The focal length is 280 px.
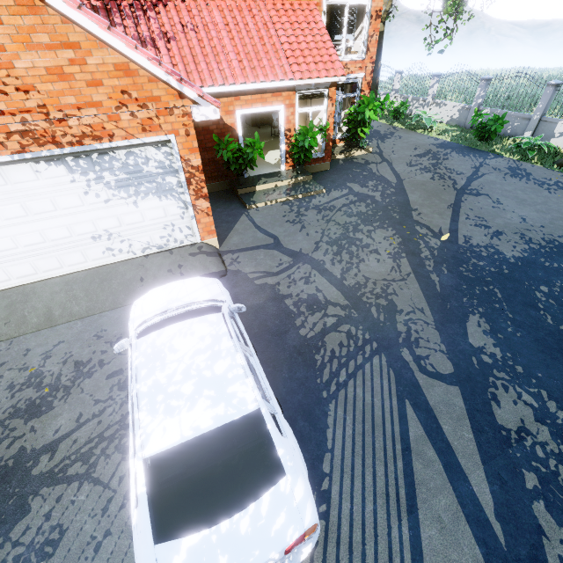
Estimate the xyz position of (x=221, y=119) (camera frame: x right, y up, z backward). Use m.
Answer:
(-2.01, 5.40, -9.37)

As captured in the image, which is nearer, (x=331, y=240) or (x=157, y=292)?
(x=157, y=292)

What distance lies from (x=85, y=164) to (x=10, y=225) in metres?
1.94

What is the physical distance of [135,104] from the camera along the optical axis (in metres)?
5.20

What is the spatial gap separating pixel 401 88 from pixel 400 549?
3498 cm

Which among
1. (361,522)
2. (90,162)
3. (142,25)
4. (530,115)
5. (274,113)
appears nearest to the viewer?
(361,522)

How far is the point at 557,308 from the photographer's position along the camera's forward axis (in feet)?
18.5

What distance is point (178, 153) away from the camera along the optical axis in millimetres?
5930

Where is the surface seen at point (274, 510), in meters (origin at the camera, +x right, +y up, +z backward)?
(-0.06, -2.05, -2.52)

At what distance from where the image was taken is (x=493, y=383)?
4.48m

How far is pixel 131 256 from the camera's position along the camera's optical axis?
22.7 ft

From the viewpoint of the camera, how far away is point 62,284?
20.6ft

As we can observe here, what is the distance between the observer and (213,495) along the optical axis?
8.56ft

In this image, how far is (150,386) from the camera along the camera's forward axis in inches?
120

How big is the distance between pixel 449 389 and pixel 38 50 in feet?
27.2

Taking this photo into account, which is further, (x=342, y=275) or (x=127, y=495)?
(x=342, y=275)

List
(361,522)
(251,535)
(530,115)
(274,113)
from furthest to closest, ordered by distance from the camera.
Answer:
1. (274,113)
2. (530,115)
3. (361,522)
4. (251,535)

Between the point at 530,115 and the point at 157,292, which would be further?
the point at 530,115

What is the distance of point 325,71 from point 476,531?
468 inches

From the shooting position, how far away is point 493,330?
528 centimetres

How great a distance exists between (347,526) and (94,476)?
127 inches

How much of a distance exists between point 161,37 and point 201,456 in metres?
11.0

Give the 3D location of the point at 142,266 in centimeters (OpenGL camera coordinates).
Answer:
(-330, 35, -671)
